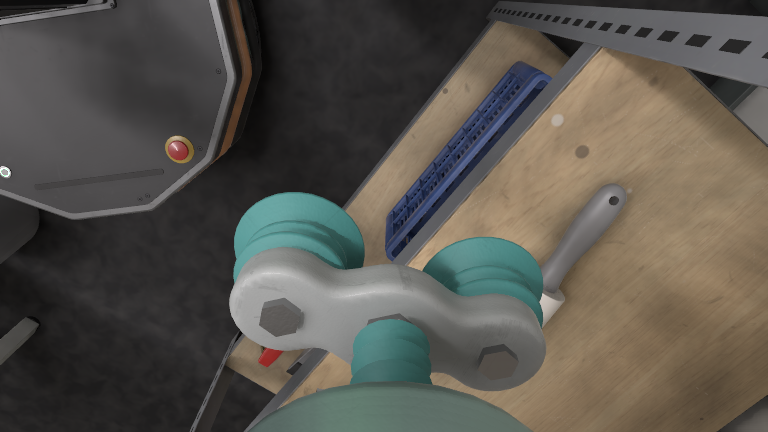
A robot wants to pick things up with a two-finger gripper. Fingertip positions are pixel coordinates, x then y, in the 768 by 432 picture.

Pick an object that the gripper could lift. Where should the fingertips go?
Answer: [[167, 135], [191, 163]]

